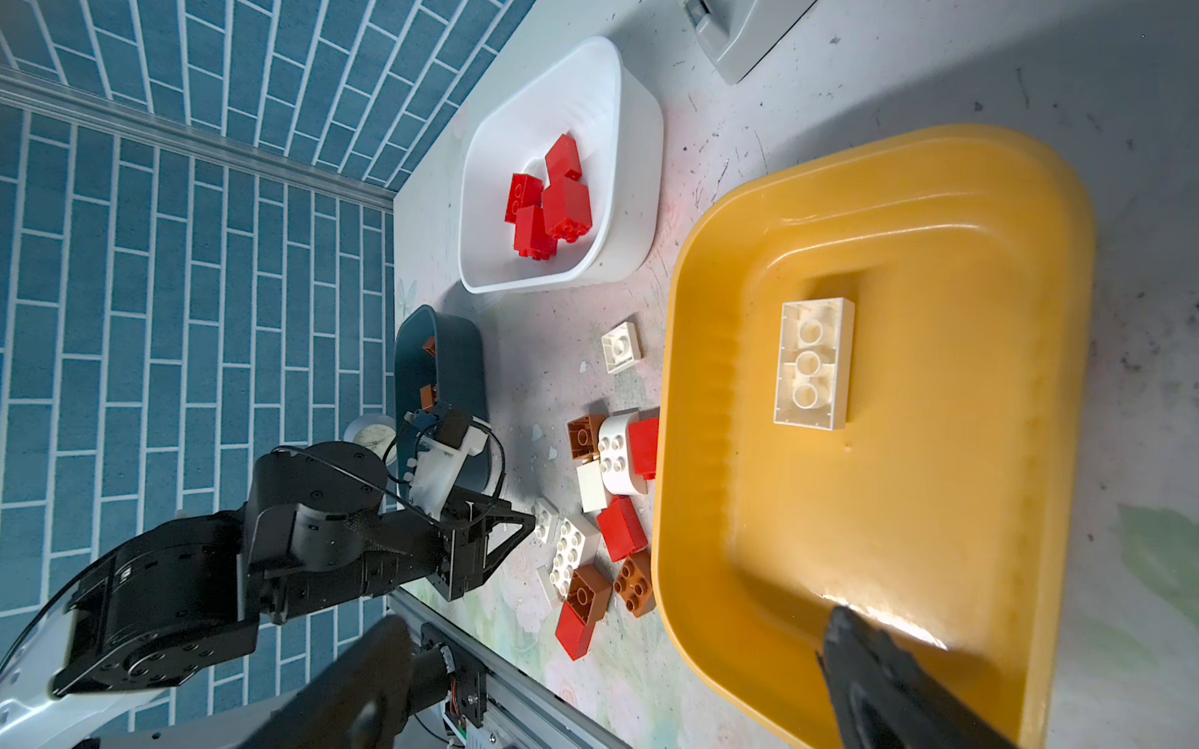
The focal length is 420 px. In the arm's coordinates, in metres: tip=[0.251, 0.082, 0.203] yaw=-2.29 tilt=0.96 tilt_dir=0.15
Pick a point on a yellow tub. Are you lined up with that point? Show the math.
Yellow tub: pixel (905, 516)
Going straight down, the gripper lands at: (870, 515)
Error right in the image ≈ 0.016 m
Error up in the image ≈ 0.002 m
Image right, in the arm's axes = (cos(yaw), sin(yaw)) = (cos(-2.29), sin(-2.29)) = (-0.659, -0.752)
Image up, in the arm's axes = (-sin(yaw), cos(yaw)) = (0.752, -0.659)
Move = error right × image right + error up × image up = 0.016 × (-0.659, -0.752) + 0.002 × (0.752, -0.659) = (-0.009, -0.013) m
New position = tip + move = (0.251, 0.082) + (-0.009, -0.013) = (0.242, 0.069) m
Distance to move = √((-0.009)² + (-0.013)²) = 0.016 m
Lined up (within 0.02 m)? 0.016 < 0.02, so yes
